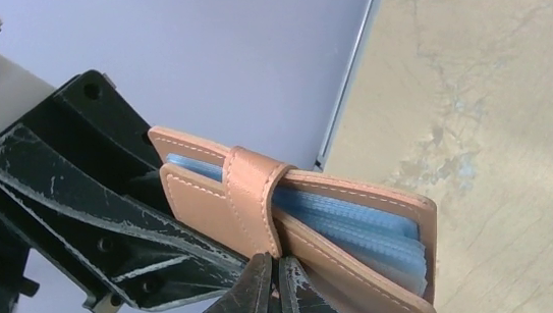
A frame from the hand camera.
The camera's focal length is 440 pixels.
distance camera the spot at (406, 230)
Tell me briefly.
The depth is 124 mm.
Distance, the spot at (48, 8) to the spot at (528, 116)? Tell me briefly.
About 504 mm.
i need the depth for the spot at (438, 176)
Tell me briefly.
The camera is 406 mm from the spot at (438, 176).
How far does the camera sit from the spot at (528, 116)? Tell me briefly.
The depth is 331 mm.
